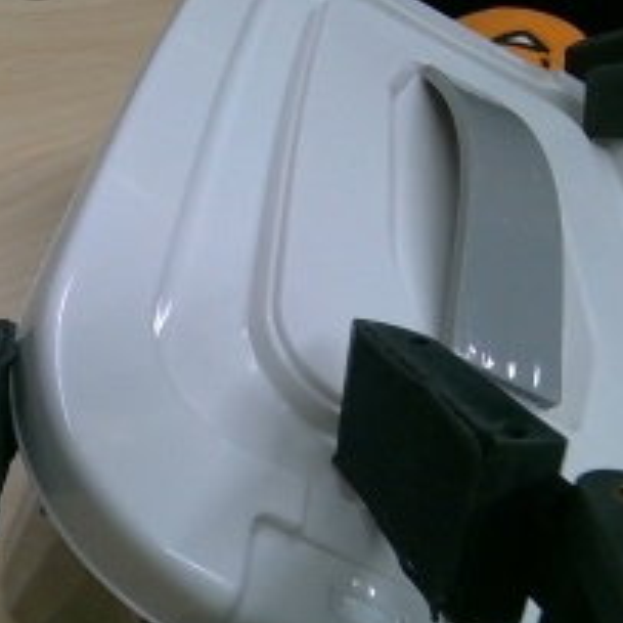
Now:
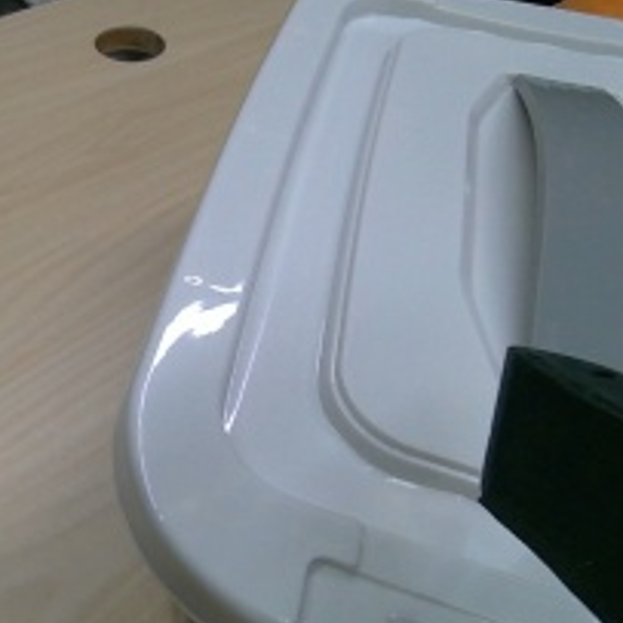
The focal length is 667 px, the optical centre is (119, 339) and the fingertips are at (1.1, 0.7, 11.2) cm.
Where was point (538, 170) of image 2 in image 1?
[459, 149]
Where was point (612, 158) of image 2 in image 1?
[521, 154]
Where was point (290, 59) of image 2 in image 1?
out of view
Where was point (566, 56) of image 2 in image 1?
[462, 62]
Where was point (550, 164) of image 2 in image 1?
[464, 144]
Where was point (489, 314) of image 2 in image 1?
[410, 276]
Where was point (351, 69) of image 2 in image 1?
[279, 16]
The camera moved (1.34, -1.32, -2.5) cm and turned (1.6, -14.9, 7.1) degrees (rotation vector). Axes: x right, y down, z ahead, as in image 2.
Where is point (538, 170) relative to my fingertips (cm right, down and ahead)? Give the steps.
Match in image 1: (459, 149)
Lens distortion: small
Corrected for the turn = (459, 149) rotated by (-1.6, 14.9, -7.1) degrees = (680, 76)
Parallax in x = 680 − 538 = 142 px
Pixels from centre = 680 − 119 = 561 px
Depth = (focal length × move right − pixels from centre × move ahead) / parallax = (667 × 1.34 − 561 × (-2.5)) / 142 = (893.78 − (-1402.5)) / 142 = 2296.28 / 142 = 16.2 cm
Right of the camera = (x − centre x) × depth / focal length = (538 − 119) × 16.2 / 667 = 10.2 cm
Down from the camera = (y − centre y) × depth / focal length = (170 − 339) × 16.2 / 667 = -4.1 cm
Offset = (right, down, depth) − fingertips = (10.2, -4.1, 16.2) − (1.1, 0.7, 11.2) = (9.1, -4.8, 5.0) cm
Would the fingertips close on that exact spot? no
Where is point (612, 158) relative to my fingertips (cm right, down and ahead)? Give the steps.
Match in image 1: (521, 154)
Lens distortion: small
Corrected for the turn = (521, 154) rotated by (-1.6, 14.9, -7.1) degrees = (769, 64)
Parallax in x = 769 − 612 = 157 px
Pixels from centre = 769 − 119 = 650 px
Depth = (focal length × move right − pixels from centre × move ahead) / parallax = (667 × 1.34 − 650 × (-2.5)) / 157 = (893.78 − (-1625)) / 157 = 2518.78 / 157 = 16.0 cm
Right of the camera ≈ 12.0 cm
Down from the camera ≈ -4.4 cm
Offset = (right, down, depth) − fingertips = (12.0, -4.4, 16.0) − (1.1, 0.7, 11.2) = (10.9, -5.1, 4.8) cm
Would the fingertips close on that exact spot? no
